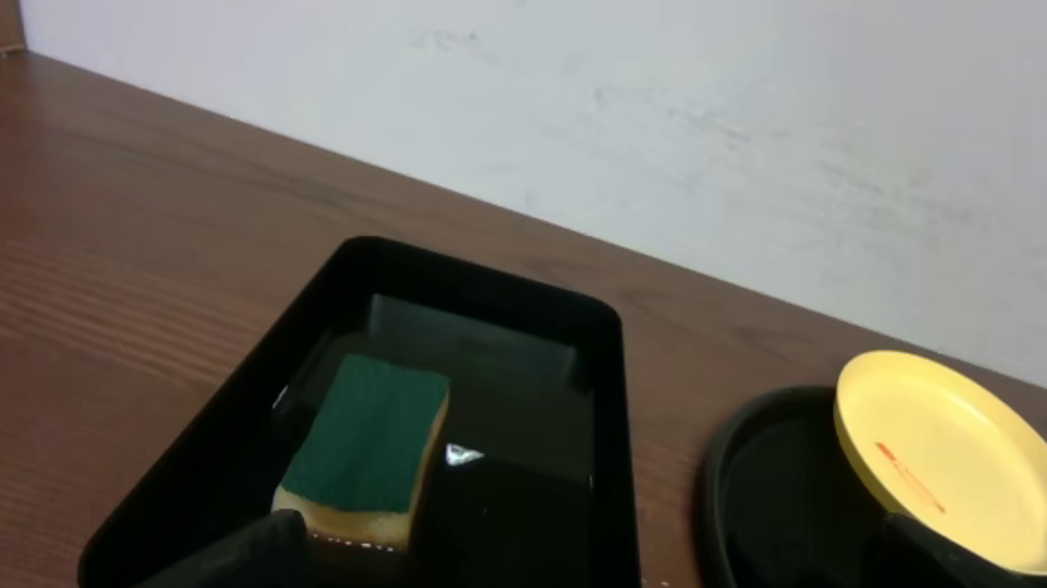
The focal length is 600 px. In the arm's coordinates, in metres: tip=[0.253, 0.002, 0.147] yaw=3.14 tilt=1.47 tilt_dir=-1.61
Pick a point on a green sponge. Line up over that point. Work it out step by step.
Green sponge: pixel (352, 480)
Where the gripper would land: below the picture
Error right in the picture ≈ -0.059 m
Error up in the picture ≈ 0.118 m
Picture right, in the arm's axes = (cos(yaw), sin(yaw)) = (cos(3.14), sin(3.14)) = (-1.000, 0.002)
Picture up, in the arm's axes = (-sin(yaw), cos(yaw)) = (-0.002, -1.000)
Move = error right · picture right + error up · picture up = -0.059 · (-1.000, 0.002) + 0.118 · (-0.002, -1.000) = (0.059, -0.118) m
New position = tip + move = (0.253, 0.002) + (0.059, -0.118) = (0.312, -0.116) m
Distance to move = √(0.059² + (-0.118)²) = 0.132 m
Lined up before moving (within 0.02 m)? 0.132 ≥ 0.02, so no
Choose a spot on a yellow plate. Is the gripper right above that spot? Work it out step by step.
Yellow plate: pixel (955, 463)
Where the gripper would land: below the picture
Error right in the picture ≈ 0.333 m
Error up in the picture ≈ 0.255 m
Picture right, in the arm's axes = (cos(yaw), sin(yaw)) = (cos(3.14), sin(3.14)) = (-1.000, 0.002)
Picture up, in the arm's axes = (-sin(yaw), cos(yaw)) = (-0.002, -1.000)
Move = error right · picture right + error up · picture up = 0.333 · (-1.000, 0.002) + 0.255 · (-0.002, -1.000) = (-0.334, -0.254) m
New position = tip + move = (0.253, 0.002) + (-0.334, -0.254) = (-0.081, -0.252) m
Distance to move = √((-0.334)² + (-0.254)²) = 0.420 m
Lined up (within 0.02 m)? 0.420 ≥ 0.02, so no
